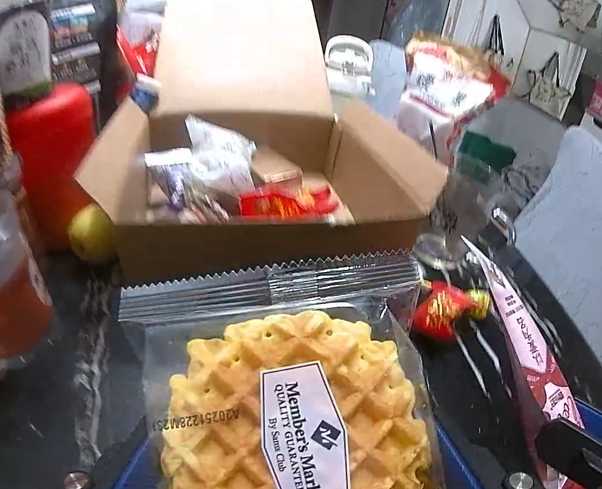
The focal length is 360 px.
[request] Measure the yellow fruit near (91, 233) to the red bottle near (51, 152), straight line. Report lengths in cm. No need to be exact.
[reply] 8 centimeters
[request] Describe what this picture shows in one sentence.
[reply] A clear-wrapped waffle with a Member's Mark label is in the foreground, with an open box of packaged snacks behind it on a cluttered black marble-patterned table.
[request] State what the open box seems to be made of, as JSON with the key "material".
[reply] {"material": "cardboard"}
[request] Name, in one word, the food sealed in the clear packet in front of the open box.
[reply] Waffle
